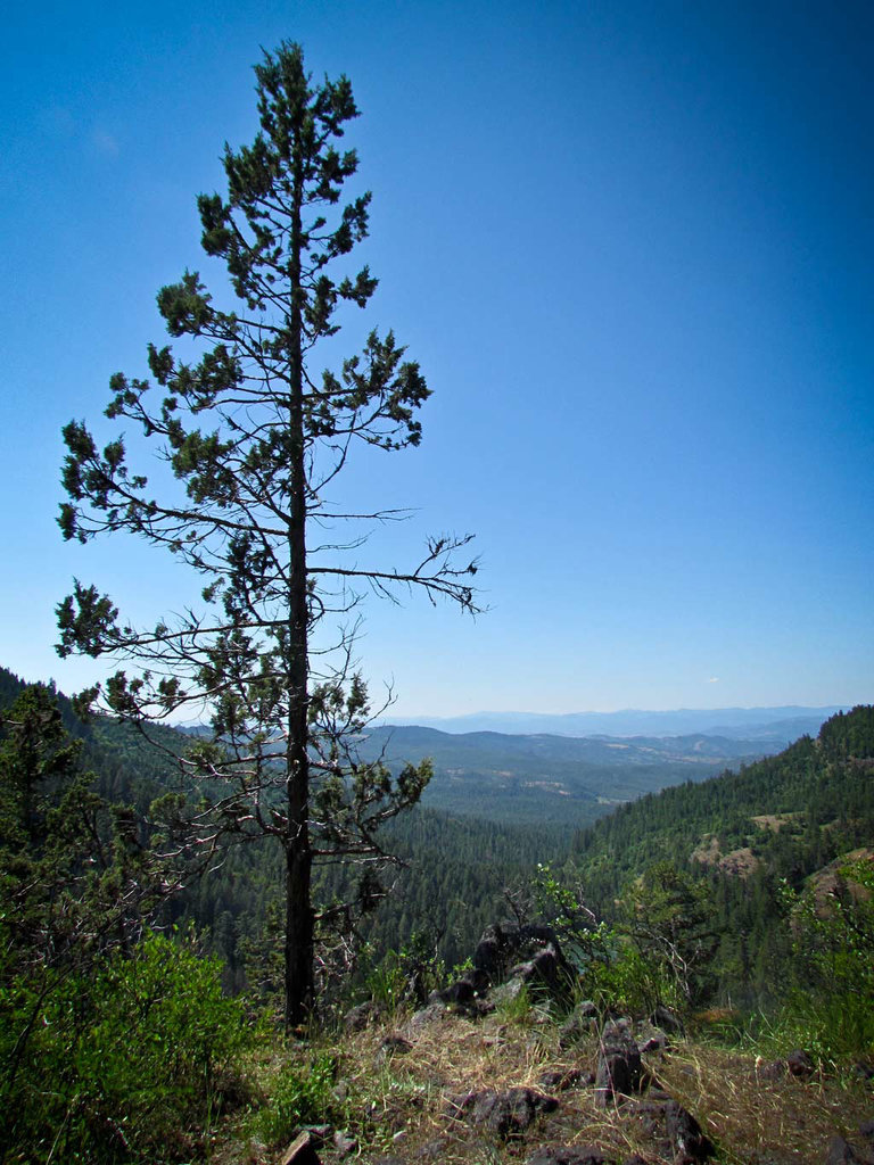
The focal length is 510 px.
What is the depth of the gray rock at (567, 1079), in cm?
306.4
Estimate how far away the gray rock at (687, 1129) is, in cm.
234.8
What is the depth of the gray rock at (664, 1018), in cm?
370.7
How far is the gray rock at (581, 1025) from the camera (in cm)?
366.8
